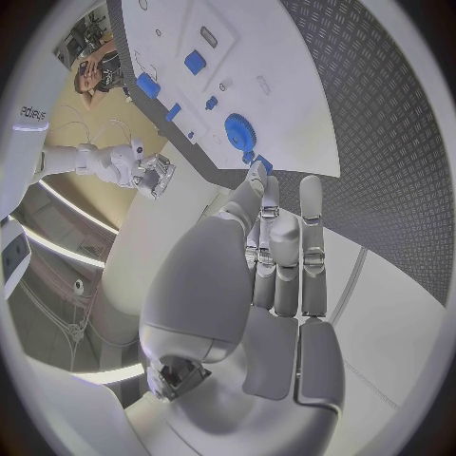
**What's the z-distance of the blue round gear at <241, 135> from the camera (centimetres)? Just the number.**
18.1

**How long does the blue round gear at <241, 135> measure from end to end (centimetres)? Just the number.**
5.7

